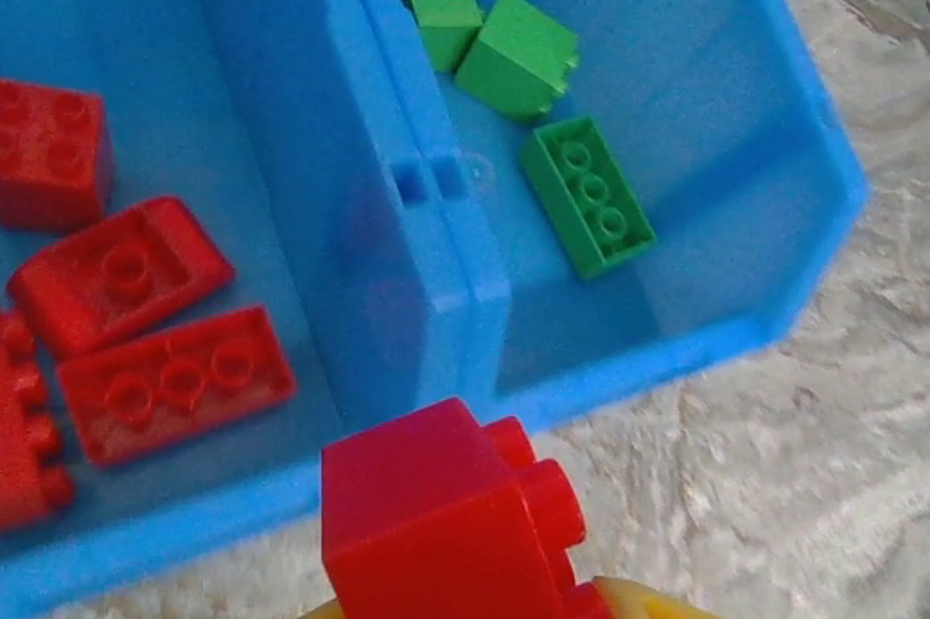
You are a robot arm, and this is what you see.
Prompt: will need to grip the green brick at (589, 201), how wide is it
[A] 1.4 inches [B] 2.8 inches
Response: [A] 1.4 inches

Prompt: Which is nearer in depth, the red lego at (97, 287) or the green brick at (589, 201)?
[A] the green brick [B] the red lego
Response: [B] the red lego

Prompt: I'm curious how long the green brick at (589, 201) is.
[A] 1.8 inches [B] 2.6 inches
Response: [B] 2.6 inches

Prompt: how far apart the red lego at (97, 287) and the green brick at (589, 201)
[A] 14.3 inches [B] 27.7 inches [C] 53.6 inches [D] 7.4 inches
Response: [D] 7.4 inches

